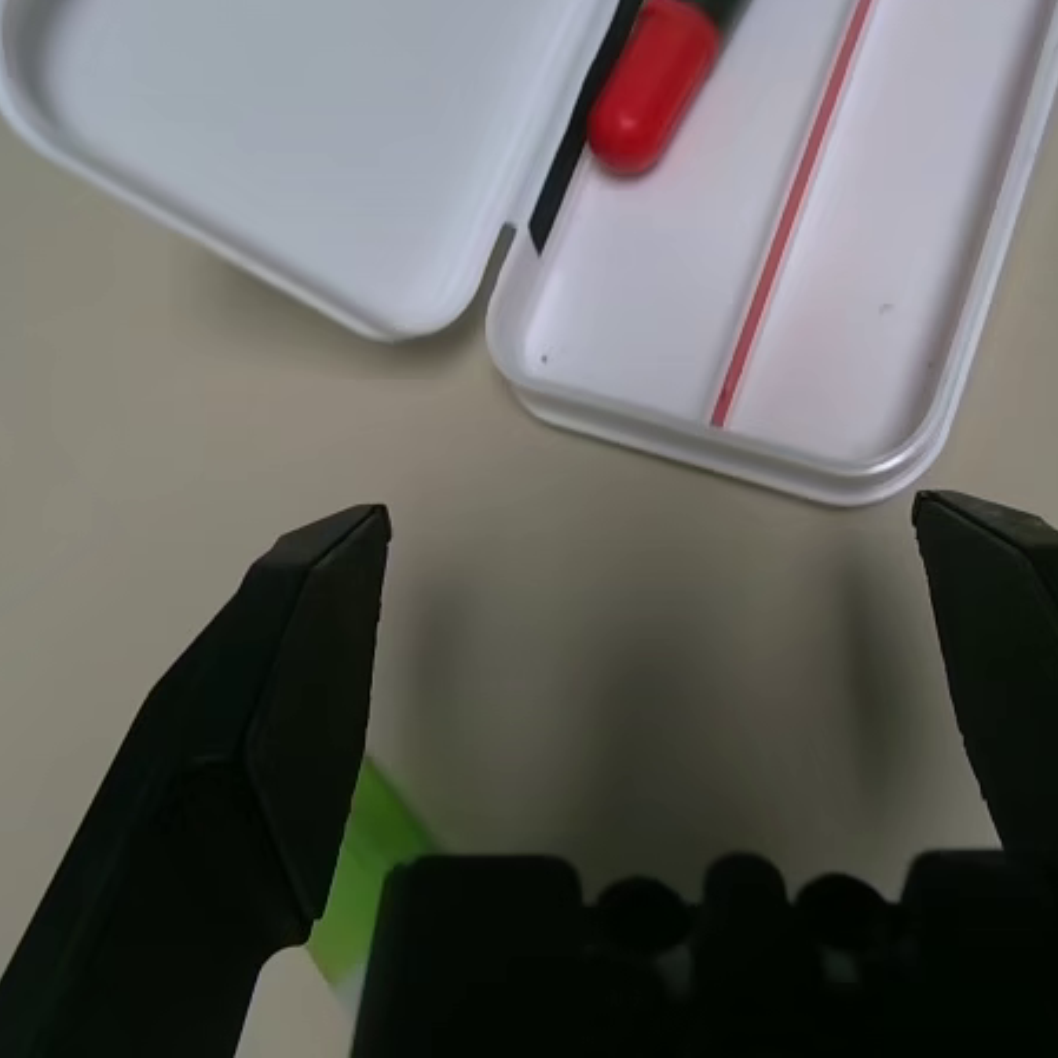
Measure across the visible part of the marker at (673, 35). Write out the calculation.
True size: about 1.7 cm
Endpoints: (640, 18), (715, 58)
Size in pixels = sqrt((715 - 640)^2 + (58 - 18)^2) = 85 px
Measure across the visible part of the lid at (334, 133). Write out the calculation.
True size: about 9.3 cm
Endpoints: (24, 133), (561, 133)
Size in pixels = 561 - 24 = 537 px
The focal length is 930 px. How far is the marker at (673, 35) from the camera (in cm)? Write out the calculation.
Depth = focal length * true size / size in pixels = 930 * 1.7 / 85 = 18.6 cm
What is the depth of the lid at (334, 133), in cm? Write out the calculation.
Depth = focal length * true size / size in pixels = 930 * 9.3 / 537 = 16.1 cm
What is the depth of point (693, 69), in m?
0.179
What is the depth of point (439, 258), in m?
0.171
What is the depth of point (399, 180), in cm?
16.6
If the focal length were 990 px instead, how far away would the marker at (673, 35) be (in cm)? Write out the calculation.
Depth = focal length * true size / size in pixels = 990 * 1.7 / 85 = 19.8 cm
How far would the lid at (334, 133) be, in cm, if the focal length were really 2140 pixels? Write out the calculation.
Depth = focal length * true size / size in pixels = 2140 * 9.3 / 537 = 37.1 cm
